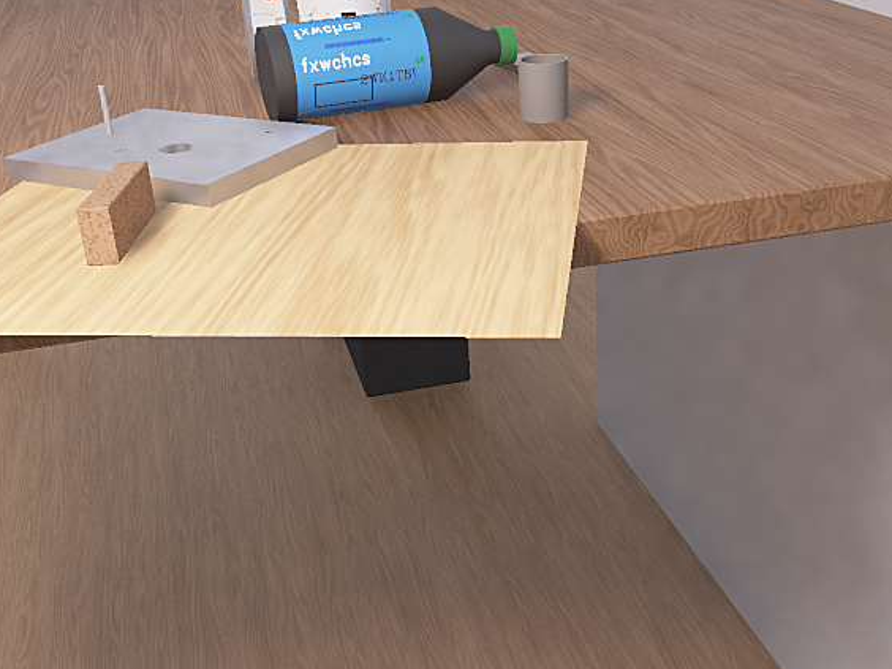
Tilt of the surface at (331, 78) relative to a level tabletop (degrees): 90
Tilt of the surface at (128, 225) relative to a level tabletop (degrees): 90
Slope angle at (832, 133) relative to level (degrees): 0
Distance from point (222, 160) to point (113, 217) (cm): 14
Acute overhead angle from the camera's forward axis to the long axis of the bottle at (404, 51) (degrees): 72
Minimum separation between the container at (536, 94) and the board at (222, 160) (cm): 14
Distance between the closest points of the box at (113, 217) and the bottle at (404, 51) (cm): 17
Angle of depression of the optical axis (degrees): 25
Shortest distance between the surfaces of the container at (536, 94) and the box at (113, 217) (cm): 28
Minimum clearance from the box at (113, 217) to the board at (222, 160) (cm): 2
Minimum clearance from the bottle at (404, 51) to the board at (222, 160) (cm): 2
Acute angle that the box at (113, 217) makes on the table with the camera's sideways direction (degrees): 89
